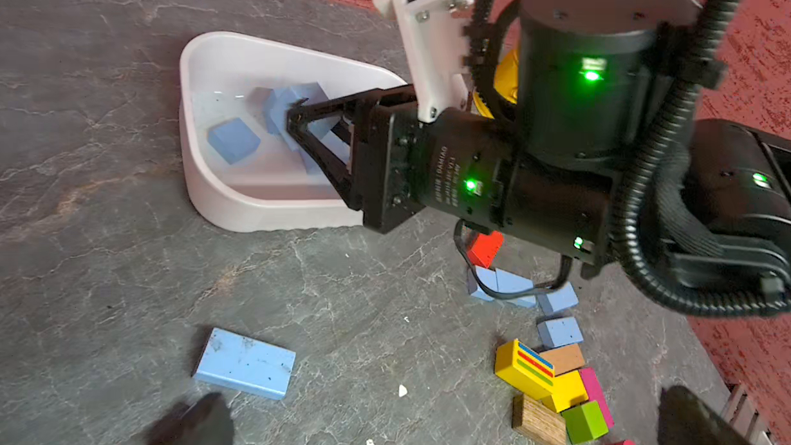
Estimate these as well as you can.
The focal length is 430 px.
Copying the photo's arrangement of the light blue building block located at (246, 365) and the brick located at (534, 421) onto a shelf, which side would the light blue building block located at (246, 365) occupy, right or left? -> left
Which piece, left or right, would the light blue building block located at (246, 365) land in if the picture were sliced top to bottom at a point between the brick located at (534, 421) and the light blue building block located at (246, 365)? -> left
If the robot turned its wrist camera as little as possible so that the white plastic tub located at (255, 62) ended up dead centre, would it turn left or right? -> left
